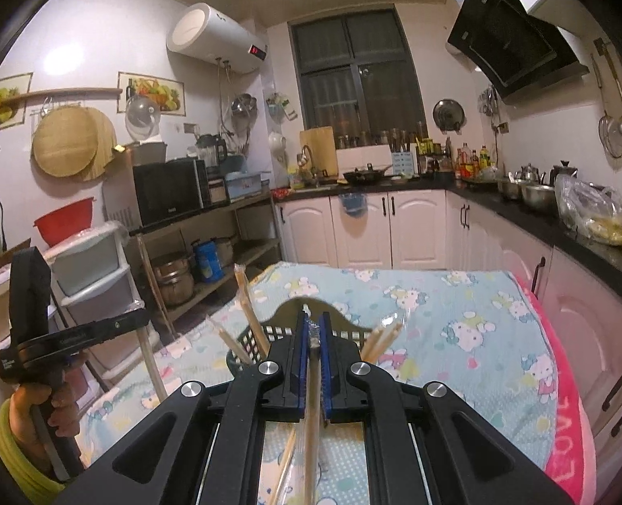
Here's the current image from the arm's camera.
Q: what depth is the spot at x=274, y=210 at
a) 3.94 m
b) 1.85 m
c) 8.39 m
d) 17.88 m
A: b
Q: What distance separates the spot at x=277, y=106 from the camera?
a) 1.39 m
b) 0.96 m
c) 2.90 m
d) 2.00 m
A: d
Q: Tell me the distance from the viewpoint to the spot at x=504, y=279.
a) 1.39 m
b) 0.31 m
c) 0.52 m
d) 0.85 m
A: c
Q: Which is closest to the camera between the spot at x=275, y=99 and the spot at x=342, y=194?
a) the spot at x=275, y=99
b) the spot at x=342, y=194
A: b
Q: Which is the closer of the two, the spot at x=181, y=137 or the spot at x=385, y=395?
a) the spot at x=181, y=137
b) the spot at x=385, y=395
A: b
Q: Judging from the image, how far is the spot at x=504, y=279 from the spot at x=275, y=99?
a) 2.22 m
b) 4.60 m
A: a
